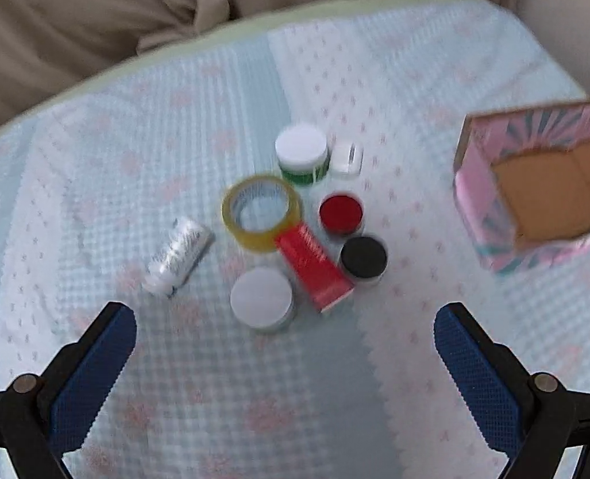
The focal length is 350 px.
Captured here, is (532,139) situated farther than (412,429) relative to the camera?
Yes

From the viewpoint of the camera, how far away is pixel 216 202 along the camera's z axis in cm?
48.3

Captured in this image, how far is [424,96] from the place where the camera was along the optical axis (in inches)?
19.94

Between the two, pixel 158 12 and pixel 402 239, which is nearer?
pixel 402 239

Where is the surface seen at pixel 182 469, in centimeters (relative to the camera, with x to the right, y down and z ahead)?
(-12.4, 26.8, 32.6)

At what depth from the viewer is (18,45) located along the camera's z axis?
0.574 meters

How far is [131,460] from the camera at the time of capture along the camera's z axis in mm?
333

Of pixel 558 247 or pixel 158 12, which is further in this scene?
pixel 158 12

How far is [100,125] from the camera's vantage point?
0.601 metres

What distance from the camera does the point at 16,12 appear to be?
0.521 m

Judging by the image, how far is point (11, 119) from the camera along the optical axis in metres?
0.777

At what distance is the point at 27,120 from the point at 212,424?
0.845 m

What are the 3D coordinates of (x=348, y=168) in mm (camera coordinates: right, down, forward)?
(72, -95, 463)

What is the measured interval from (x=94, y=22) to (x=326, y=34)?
569 mm

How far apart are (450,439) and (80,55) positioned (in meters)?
1.121

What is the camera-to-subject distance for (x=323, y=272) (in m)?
0.382

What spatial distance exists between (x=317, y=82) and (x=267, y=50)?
0.147 m

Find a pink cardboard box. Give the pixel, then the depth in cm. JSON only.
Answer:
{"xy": [558, 190], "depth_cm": 39.5}
